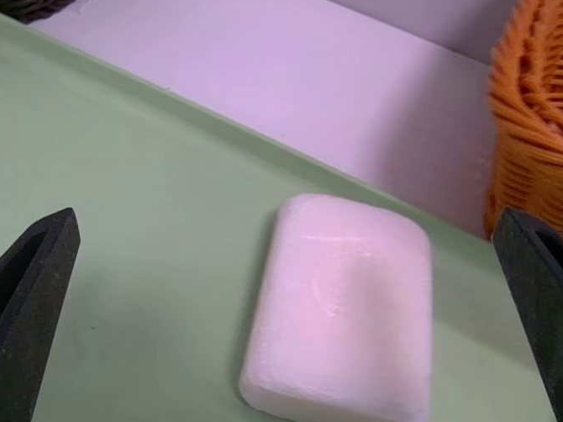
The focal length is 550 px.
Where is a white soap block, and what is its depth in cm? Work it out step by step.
Location: (335, 374)
Edge pixels: (259, 297), (430, 336)
Apparent span = sqrt((430 - 259)^2 + (336 - 297)^2) = 175 px
Real span ≈ 5.8 cm
Distance = focal length * real span / apparent span = 550 * 5.8 / 175 = 18.2 cm
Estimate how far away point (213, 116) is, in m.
0.261
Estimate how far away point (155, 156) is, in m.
0.253
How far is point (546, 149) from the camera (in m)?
0.161
